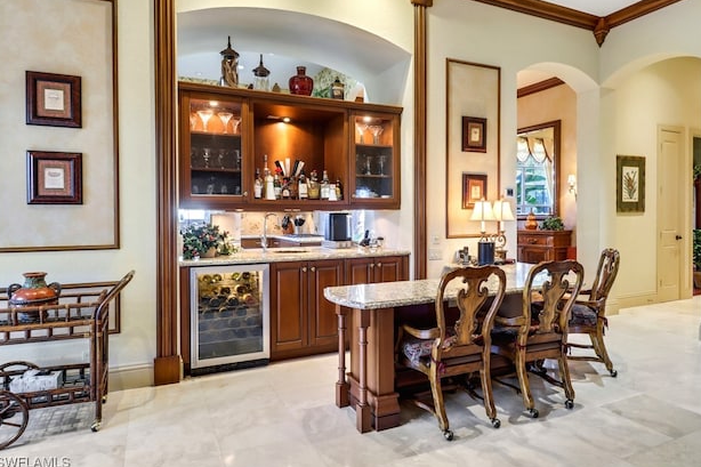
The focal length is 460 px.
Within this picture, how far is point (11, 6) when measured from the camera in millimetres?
3217

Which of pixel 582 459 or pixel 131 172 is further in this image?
pixel 131 172

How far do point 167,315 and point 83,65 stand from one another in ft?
6.42

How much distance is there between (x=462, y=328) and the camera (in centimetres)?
275

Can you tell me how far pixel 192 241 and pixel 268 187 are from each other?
86 cm

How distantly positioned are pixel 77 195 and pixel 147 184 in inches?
18.9

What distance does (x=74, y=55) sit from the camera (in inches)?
133

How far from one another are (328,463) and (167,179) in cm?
239

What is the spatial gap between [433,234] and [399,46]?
1914 millimetres

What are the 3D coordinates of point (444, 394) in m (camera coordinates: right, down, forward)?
(0.68, 1.17, 3.35)

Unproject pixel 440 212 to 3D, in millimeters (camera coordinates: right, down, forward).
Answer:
(940, -216, 4832)

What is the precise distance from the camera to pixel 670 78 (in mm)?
6516

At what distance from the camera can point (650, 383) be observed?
11.6 ft

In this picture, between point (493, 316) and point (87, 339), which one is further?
point (87, 339)

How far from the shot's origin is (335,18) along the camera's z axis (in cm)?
423

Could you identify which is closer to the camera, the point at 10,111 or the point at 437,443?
the point at 437,443

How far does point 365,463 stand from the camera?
2450 mm

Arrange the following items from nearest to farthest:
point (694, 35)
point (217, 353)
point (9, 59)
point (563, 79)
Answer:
point (9, 59) → point (217, 353) → point (694, 35) → point (563, 79)

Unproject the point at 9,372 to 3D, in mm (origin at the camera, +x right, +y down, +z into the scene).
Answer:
(-2224, 909, 3048)

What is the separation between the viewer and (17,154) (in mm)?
3247

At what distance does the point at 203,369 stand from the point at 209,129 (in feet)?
6.73

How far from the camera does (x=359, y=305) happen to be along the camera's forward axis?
2.63 m

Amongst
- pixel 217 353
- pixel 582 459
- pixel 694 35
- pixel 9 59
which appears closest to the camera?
pixel 582 459
